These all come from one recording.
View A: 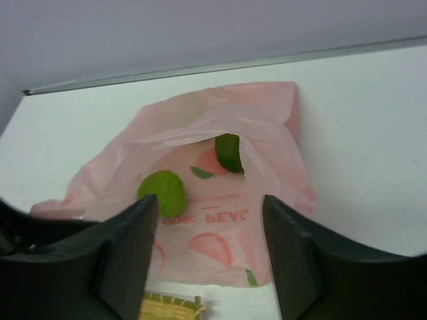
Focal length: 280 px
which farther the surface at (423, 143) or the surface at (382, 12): surface at (382, 12)
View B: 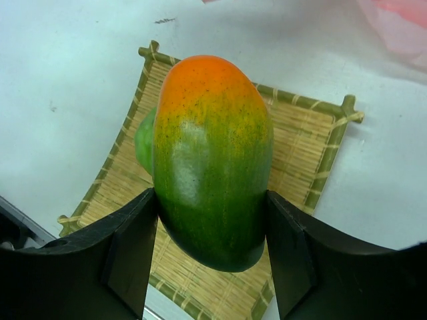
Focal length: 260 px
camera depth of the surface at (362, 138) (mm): 208
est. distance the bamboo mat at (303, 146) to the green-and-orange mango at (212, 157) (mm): 125
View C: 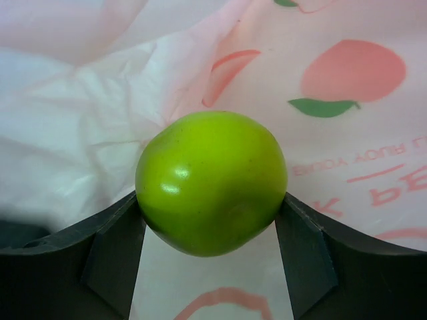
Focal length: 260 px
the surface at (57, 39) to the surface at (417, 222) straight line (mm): 373
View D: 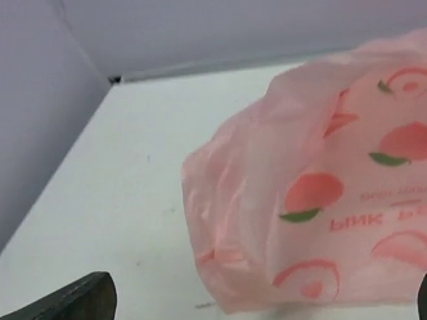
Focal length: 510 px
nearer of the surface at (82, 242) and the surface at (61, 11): surface at (82, 242)
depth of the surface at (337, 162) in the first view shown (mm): 422
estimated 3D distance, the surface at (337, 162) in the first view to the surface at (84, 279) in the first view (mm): 417
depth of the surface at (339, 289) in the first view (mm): 64
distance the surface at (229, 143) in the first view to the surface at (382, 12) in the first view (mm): 361
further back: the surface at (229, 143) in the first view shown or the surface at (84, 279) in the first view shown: surface at (229, 143) in the first view shown
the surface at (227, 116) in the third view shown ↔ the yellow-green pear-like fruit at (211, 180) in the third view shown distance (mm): 34
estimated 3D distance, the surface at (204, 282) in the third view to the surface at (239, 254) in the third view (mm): 38
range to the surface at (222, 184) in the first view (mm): 456
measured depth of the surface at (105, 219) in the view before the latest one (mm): 103
